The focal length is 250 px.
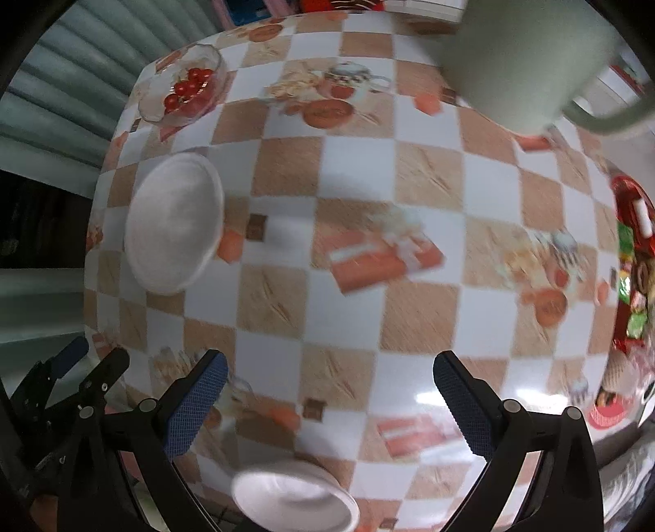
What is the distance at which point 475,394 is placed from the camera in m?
0.07

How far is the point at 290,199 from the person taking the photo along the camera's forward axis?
0.22 meters

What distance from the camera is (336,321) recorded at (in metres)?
0.21

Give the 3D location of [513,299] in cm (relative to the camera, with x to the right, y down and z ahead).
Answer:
(17.2, 1.9, 18.9)

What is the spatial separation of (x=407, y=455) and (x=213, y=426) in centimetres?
21.4

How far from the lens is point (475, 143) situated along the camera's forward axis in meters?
0.19

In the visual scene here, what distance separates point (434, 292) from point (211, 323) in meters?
0.21

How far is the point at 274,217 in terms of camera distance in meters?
0.22

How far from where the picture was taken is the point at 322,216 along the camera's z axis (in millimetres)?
215

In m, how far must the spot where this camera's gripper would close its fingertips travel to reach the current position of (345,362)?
0.09

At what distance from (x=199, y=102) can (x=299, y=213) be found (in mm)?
182

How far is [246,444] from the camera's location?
0.742 ft

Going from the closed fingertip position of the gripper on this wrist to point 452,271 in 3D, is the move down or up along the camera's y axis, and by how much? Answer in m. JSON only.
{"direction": "up", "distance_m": 0.043}

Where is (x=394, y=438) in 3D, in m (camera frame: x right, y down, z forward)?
(0.063, 0.154, 0.204)

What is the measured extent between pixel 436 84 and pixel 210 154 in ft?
0.86

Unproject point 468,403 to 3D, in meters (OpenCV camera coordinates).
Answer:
(0.049, 0.044, 0.071)

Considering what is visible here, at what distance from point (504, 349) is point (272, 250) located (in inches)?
9.31

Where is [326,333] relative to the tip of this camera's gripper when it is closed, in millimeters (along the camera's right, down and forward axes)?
(-3, 10, 85)

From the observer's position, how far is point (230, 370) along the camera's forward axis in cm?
22.8

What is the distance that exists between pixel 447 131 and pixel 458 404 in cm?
23.6

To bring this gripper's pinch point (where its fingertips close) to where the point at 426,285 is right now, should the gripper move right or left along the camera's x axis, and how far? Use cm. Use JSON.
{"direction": "right", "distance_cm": 8.1}

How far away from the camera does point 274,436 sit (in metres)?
0.22
